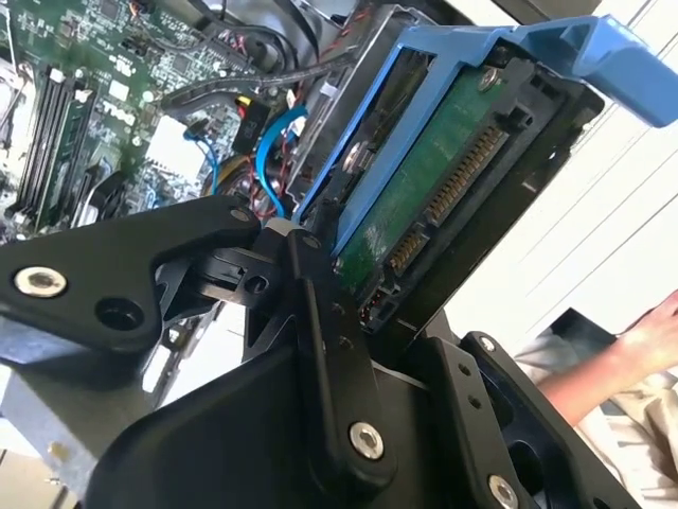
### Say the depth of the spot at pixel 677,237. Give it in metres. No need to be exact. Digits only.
0.52

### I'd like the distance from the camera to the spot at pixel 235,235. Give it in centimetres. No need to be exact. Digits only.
10

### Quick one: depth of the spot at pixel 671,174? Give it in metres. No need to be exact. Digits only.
0.40

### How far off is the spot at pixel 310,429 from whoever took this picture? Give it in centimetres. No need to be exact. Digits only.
7

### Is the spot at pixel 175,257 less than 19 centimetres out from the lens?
yes

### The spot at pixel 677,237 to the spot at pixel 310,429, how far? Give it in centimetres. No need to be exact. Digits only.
63

